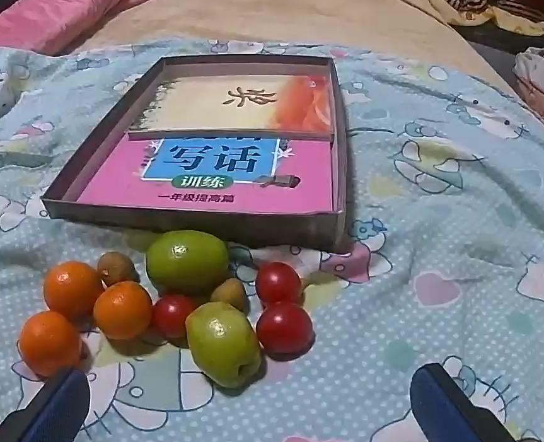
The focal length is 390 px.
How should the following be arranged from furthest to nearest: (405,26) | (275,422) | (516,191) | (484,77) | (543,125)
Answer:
(405,26)
(484,77)
(543,125)
(516,191)
(275,422)

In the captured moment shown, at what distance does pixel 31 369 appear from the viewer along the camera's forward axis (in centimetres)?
18.9

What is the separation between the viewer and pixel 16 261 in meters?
0.242

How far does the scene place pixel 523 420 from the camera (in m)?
0.172

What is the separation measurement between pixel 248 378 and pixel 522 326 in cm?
19.0

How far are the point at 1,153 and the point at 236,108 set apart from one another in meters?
0.266

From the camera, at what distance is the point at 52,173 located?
34.0cm

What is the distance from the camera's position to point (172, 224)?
0.256m

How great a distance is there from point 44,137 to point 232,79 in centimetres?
23.0

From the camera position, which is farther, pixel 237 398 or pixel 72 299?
pixel 72 299

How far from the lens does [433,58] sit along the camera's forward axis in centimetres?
59.6

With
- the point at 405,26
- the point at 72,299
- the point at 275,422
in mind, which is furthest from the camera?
the point at 405,26

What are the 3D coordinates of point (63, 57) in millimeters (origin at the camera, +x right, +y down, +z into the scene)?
(-333, -275, 526)

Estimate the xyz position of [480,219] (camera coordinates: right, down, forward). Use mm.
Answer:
(173, -4, 289)

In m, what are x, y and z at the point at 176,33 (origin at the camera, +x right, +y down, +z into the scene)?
(-0.170, -0.351, 0.641)

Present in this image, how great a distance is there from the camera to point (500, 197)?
30.6 cm

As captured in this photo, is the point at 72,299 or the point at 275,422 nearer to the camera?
the point at 275,422

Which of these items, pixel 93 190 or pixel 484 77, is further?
pixel 484 77

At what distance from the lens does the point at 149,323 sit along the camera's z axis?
22.3cm

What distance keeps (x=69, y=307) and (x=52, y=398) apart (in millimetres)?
153

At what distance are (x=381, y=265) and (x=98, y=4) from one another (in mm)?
879

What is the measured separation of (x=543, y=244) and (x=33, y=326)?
390mm

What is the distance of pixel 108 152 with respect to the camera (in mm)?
353
